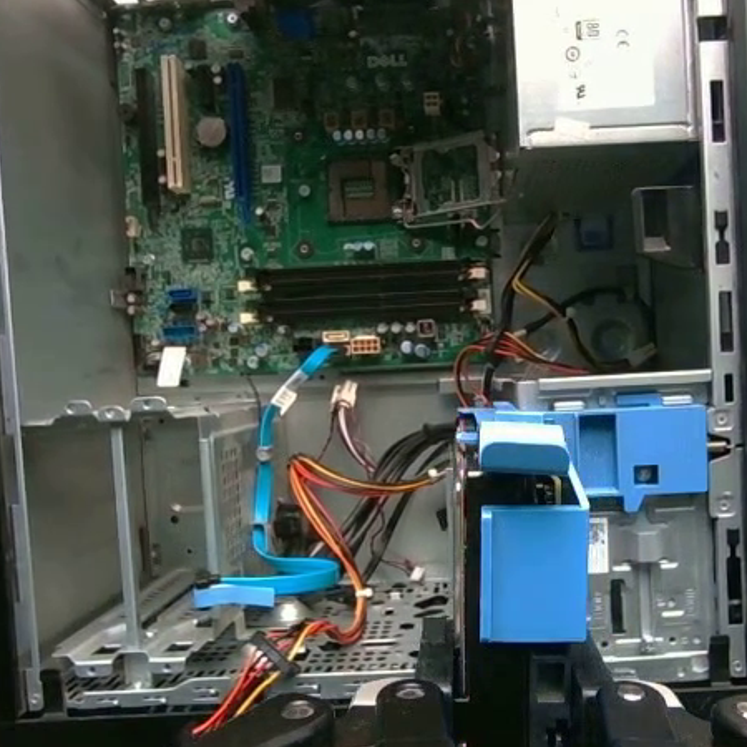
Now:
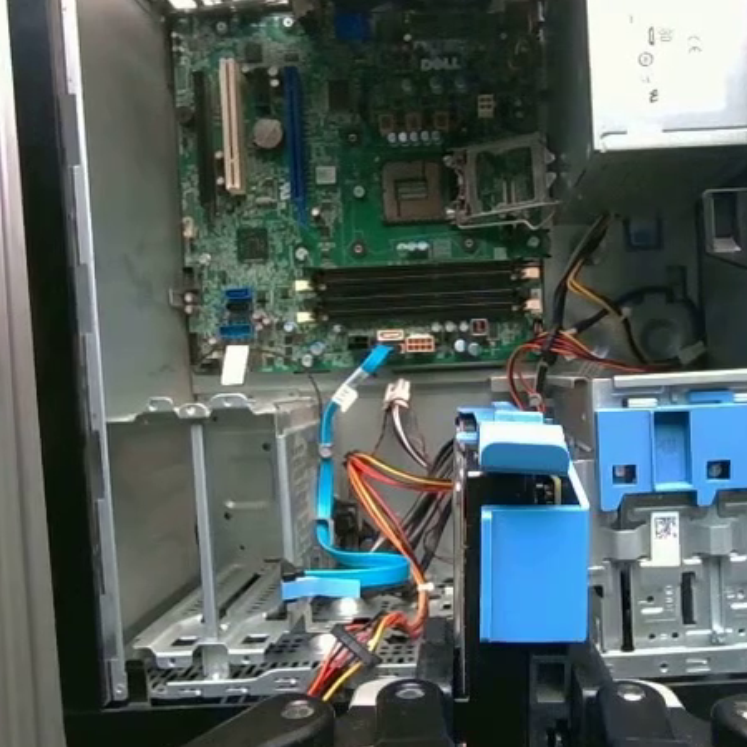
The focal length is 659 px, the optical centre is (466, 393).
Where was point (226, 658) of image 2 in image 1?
[147, 666]
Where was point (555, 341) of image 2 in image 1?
[499, 342]
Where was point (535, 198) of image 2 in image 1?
[480, 197]
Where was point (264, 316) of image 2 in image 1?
[208, 317]
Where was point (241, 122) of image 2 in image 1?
[185, 119]
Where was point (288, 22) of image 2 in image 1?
[232, 18]
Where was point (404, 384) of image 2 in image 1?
[351, 386]
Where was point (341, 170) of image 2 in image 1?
[286, 169]
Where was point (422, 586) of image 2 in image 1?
[360, 592]
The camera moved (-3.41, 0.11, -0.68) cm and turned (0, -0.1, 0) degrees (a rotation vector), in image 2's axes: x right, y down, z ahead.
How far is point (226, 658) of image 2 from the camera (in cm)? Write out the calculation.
Same point in image 1: (147, 666)
Lens distortion: small
Without the rotation = (147, 666) rotated by (0, 0.1, 0) degrees = (148, 666)
Shift in x = 148 - 226 = -78 px
Pixels from centre = 148 - 466 = -318 px
Depth = (focal length · move right - pixels from centre · move ahead) / shift = (659 · (-3.41) - (-318) · (-0.68)) / (-78) = (-2247.19 - 216.24) / (-78) = -2463.43 / (-78) = 31.6 cm
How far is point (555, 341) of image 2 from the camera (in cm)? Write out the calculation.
Same point in image 1: (499, 342)
Lens distortion: small
Without the rotation = (499, 342) rotated by (0, 0.1, 0) degrees = (500, 342)
Shift in x = 500 - 555 = -55 px
Pixels from centre = 500 - 466 = 34 px
Depth = (focal length · move right - pixels from centre · move ahead) / shift = (659 · (-3.41) - 34 · (-0.68)) / (-55) = (-2247.19 - (-23.12)) / (-55) = -2224.07 / (-55) = 40.4 cm
